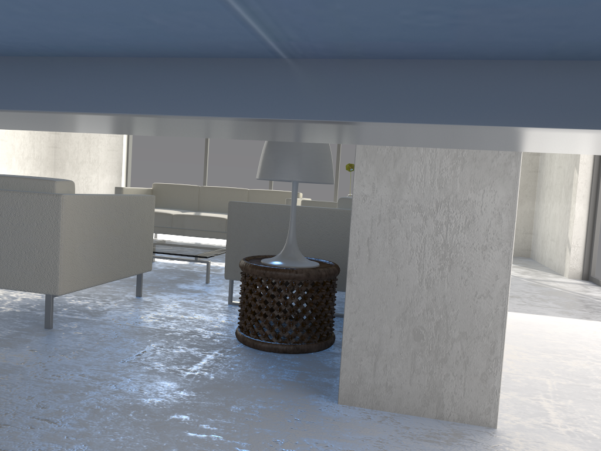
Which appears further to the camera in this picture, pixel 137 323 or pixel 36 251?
pixel 137 323

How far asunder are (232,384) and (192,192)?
4.16 metres

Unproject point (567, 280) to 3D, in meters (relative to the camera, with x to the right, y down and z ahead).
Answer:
(2.45, 0.51, 4.79)

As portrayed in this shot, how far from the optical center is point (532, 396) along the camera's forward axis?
185 centimetres

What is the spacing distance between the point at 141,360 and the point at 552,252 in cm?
493

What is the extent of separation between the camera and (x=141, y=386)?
5.63ft

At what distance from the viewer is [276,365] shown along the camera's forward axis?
2.00m

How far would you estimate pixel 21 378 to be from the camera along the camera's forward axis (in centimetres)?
172

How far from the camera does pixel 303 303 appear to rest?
2.15m

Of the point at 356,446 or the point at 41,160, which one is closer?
the point at 356,446

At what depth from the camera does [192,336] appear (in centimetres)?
230

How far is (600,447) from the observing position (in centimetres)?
148

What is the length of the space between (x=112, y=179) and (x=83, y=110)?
8.09 m

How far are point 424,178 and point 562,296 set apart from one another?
2931mm

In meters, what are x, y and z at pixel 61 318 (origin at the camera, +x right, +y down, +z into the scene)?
(-1.13, 0.44, 2.46)

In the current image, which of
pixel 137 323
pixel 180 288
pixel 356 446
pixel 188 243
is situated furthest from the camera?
pixel 188 243

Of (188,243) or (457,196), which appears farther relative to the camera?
(188,243)

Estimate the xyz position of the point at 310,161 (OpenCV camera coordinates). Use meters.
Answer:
(0.04, -0.26, 2.16)

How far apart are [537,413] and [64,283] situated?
6.30ft

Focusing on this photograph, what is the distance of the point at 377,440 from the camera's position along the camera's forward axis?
56.8 inches

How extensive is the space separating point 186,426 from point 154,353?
0.65 m

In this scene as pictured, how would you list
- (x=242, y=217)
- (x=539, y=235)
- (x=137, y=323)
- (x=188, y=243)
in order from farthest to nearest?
(x=539, y=235) → (x=188, y=243) → (x=242, y=217) → (x=137, y=323)

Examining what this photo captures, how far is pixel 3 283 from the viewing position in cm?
230
